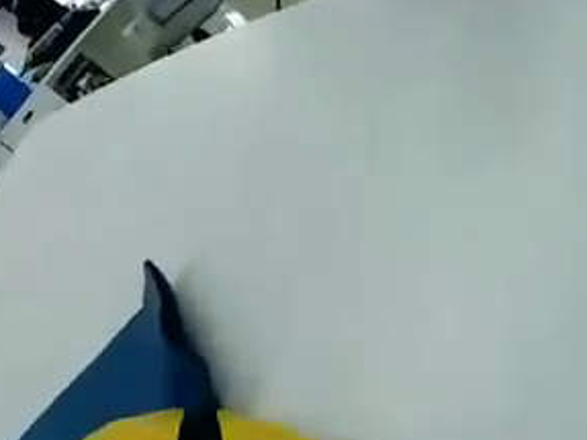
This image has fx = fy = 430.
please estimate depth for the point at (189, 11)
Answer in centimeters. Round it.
Around 210 cm.
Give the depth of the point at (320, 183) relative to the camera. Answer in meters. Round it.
Around 0.18 m.
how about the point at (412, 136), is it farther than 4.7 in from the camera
yes
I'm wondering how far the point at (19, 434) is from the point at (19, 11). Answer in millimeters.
They're about 4085 mm apart.
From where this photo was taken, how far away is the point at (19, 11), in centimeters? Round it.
Somewhere near 296 cm.
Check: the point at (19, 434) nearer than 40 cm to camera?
yes
